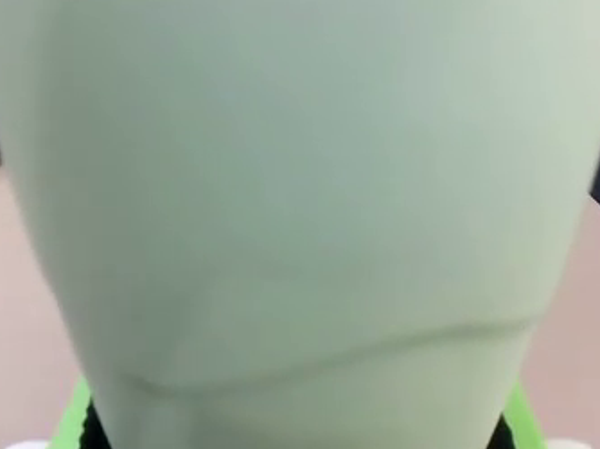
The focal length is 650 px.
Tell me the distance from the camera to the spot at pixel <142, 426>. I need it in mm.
73

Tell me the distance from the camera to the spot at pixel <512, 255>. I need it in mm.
61

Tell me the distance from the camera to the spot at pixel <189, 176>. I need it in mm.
50

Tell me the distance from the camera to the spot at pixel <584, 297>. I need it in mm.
253

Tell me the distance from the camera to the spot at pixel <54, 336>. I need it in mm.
234

